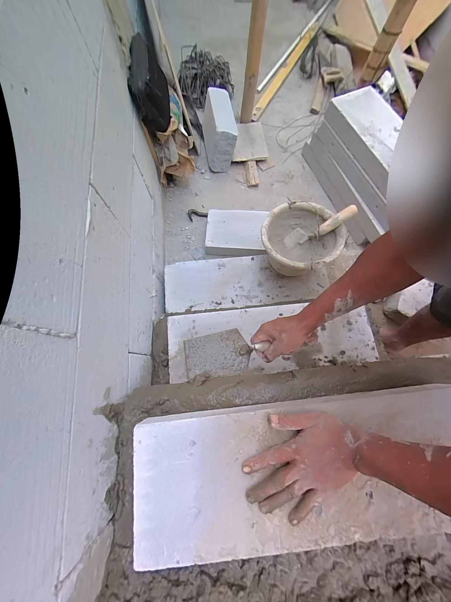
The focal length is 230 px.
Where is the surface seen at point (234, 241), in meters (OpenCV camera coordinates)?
(0.042, -0.270, 1.056)

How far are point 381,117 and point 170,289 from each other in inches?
42.98

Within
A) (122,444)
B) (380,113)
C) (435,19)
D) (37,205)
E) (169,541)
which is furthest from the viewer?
(435,19)

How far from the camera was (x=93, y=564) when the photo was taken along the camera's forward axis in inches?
14.09

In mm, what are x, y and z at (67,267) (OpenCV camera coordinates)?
(-249, -53, 368)

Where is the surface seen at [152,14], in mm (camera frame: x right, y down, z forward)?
(-452, -1773, 1448)

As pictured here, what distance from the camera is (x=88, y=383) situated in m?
0.392

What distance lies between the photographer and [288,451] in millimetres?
375

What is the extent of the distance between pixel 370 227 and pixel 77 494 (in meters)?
1.237

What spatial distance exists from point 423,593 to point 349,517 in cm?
15.9

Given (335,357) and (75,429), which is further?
(335,357)

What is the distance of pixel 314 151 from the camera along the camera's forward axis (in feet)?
3.954

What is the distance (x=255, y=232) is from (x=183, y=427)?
869 millimetres

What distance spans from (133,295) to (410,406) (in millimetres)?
659

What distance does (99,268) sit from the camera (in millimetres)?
472

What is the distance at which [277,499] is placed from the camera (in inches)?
14.34

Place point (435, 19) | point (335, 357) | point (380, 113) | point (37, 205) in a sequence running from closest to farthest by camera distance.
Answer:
1. point (37, 205)
2. point (335, 357)
3. point (380, 113)
4. point (435, 19)

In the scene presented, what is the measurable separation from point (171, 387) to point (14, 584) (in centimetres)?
30.9

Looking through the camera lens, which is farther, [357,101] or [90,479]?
[357,101]

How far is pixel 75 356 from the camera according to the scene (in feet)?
1.199

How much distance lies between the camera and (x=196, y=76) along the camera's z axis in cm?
153.4

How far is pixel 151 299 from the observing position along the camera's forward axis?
2.651 feet

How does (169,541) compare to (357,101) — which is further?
(357,101)
